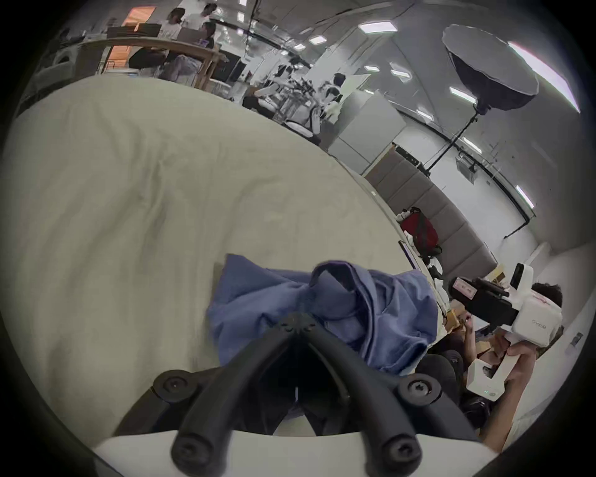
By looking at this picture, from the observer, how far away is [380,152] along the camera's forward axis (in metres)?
3.069

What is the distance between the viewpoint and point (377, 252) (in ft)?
1.392

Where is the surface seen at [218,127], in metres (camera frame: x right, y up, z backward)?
(-0.204, 0.286, -0.364)

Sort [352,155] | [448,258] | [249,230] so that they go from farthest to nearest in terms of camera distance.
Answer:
[352,155] → [448,258] → [249,230]

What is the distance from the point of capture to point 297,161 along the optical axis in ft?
1.711

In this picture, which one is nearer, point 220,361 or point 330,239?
point 220,361

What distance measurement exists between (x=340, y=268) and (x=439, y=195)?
3.743ft

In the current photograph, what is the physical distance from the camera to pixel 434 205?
860 millimetres

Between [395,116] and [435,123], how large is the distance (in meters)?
5.170

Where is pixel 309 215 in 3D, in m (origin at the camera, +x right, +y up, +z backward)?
(0.019, 0.044, -0.324)

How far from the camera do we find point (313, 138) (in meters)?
2.640

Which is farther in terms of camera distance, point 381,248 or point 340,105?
point 340,105

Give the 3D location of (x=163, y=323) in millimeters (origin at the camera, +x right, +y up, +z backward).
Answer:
(-97, -60, -93)

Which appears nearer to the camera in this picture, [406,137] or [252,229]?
[252,229]

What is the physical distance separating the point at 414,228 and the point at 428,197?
0.272 m

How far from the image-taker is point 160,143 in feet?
0.650

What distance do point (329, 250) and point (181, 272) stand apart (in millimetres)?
220

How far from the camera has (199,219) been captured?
171 mm

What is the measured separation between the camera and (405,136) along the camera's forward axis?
589.5 centimetres

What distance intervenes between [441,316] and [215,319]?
2.361 feet

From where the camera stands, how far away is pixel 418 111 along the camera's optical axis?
18.541ft

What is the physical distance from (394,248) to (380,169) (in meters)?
0.921

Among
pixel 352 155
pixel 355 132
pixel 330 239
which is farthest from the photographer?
pixel 352 155
